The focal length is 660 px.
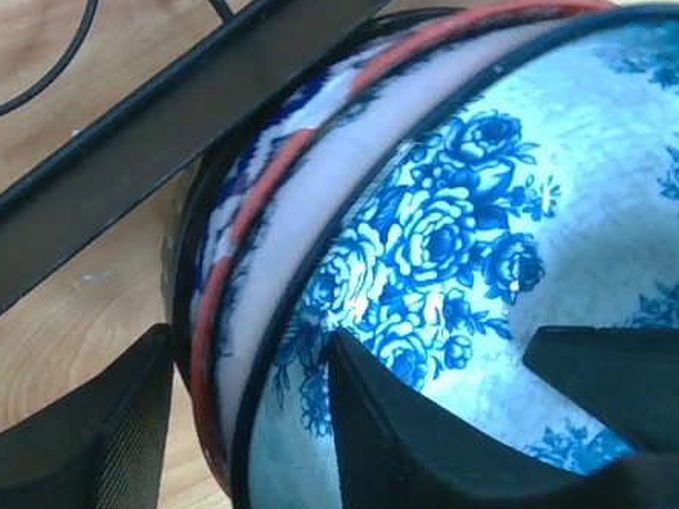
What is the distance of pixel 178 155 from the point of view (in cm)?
11.4

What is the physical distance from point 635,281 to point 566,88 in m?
0.054

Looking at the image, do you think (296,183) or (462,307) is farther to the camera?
(462,307)

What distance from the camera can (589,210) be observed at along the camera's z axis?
162mm

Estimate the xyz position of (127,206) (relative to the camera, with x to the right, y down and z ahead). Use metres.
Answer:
(-0.036, -0.008, 0.110)

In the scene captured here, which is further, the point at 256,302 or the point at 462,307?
the point at 462,307

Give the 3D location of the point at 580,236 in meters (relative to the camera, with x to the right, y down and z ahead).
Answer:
(0.056, -0.004, 0.165)

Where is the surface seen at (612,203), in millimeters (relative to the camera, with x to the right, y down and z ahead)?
(61, -12, 160)

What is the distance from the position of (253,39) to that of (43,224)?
0.192 ft

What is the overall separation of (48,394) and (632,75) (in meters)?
0.166

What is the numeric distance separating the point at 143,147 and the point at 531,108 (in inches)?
3.13

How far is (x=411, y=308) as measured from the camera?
6.37 inches

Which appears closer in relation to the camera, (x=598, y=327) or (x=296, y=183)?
(x=296, y=183)

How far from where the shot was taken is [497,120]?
0.472 ft

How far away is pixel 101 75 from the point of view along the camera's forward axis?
0.528 ft

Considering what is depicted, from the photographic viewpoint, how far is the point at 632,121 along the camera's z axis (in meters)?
0.145

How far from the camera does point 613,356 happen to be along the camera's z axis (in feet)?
0.464

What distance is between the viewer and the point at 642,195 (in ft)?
0.517

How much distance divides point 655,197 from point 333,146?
85 millimetres

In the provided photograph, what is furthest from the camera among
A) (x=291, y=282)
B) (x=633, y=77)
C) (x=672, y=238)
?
(x=672, y=238)

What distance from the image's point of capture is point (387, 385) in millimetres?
108

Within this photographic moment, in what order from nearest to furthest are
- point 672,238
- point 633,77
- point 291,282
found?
point 291,282
point 633,77
point 672,238

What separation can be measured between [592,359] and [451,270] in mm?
36
